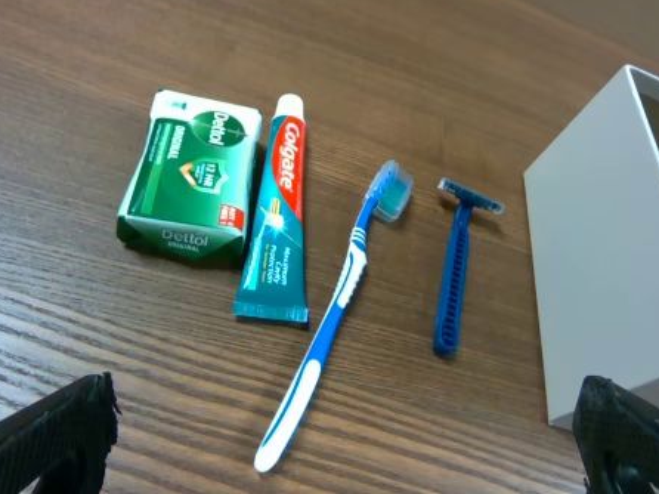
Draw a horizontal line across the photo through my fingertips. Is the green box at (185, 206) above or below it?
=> The green box at (185, 206) appears above the fingertips in the photo.
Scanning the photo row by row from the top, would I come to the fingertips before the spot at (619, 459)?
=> Yes.
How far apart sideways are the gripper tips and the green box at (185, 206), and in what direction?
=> That's 7.4 centimeters left.
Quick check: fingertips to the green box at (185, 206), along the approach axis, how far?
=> Still 12.7 centimeters.
